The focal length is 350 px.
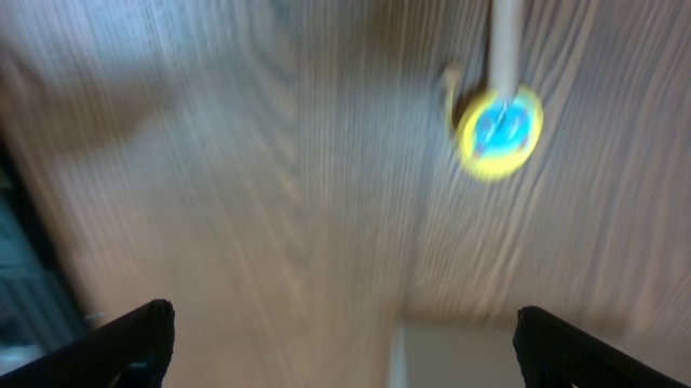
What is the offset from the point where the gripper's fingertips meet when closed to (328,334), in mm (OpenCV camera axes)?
(-15, 93, 224)

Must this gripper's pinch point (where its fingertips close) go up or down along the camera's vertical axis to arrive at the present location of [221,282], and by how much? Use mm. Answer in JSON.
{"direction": "down", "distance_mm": 41}

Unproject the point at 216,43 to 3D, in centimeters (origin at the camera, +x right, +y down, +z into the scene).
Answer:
(-7.5, -8.8, 20.2)

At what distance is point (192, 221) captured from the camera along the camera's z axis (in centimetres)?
26.7

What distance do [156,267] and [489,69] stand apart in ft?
0.955

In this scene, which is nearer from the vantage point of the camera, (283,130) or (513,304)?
(283,130)

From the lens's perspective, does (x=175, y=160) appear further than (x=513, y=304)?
No

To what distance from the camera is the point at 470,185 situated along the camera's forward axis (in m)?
0.235

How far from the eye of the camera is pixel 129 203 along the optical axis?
0.264m

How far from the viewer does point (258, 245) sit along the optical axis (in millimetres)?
274

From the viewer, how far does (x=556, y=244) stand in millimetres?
253

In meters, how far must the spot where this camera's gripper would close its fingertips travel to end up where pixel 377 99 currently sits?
0.149

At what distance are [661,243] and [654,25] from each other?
0.152 metres

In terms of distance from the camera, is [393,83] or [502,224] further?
[502,224]

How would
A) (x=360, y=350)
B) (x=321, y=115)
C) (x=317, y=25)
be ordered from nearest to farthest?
(x=317, y=25) < (x=321, y=115) < (x=360, y=350)

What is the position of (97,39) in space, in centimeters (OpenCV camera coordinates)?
(-14.8, -9.3, 20.6)

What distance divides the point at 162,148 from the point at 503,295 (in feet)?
0.918

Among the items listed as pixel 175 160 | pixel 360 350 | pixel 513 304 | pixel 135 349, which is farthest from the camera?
pixel 360 350

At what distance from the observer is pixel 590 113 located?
206 mm

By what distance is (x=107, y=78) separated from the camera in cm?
21.7

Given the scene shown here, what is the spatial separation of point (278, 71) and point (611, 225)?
24.7 centimetres

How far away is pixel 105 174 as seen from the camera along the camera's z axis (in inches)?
9.93

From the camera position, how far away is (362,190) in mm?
243

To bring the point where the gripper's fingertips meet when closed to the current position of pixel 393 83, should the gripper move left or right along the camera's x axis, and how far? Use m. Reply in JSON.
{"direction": "right", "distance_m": 0.029}

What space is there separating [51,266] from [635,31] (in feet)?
1.426

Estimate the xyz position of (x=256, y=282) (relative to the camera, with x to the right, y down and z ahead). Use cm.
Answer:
(-7.6, 7.4, 29.4)
